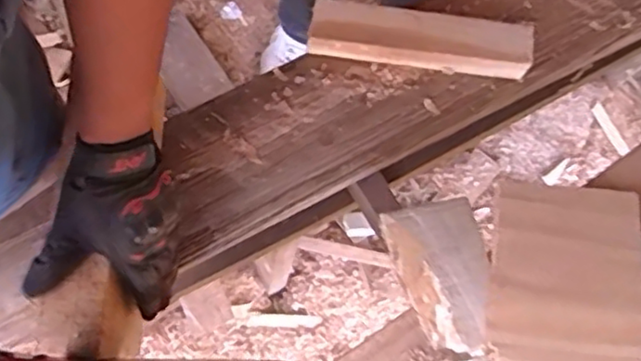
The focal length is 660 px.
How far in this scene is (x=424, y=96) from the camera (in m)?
0.74

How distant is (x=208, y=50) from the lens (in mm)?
1372

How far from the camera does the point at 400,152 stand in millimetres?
730

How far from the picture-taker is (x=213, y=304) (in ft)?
4.01

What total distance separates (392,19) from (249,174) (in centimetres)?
22.5

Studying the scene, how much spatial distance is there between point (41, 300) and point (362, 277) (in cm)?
86.0

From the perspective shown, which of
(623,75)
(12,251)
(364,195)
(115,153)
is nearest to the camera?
(115,153)

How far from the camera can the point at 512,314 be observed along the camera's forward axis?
2.105 feet

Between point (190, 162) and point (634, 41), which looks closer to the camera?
point (190, 162)

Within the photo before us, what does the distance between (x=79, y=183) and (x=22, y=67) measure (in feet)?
0.32

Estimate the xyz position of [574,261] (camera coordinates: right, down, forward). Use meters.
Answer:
(0.244, 0.079, 0.659)

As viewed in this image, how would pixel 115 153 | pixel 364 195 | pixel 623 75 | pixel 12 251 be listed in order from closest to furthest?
pixel 115 153 → pixel 12 251 → pixel 364 195 → pixel 623 75

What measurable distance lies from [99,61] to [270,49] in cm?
101.2

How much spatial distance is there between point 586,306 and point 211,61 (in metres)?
0.95

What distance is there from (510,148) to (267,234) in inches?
29.31

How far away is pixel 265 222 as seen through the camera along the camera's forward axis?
68.7cm

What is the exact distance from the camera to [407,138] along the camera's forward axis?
73.1 cm

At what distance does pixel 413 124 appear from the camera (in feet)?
2.41

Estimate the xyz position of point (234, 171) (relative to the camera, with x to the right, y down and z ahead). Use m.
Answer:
(-0.093, -0.010, 0.695)

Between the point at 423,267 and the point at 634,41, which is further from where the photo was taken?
the point at 634,41

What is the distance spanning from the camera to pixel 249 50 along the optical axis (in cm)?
144.8

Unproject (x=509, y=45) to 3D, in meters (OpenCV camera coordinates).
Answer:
(0.197, -0.142, 0.718)

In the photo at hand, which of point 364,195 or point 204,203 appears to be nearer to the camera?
point 204,203
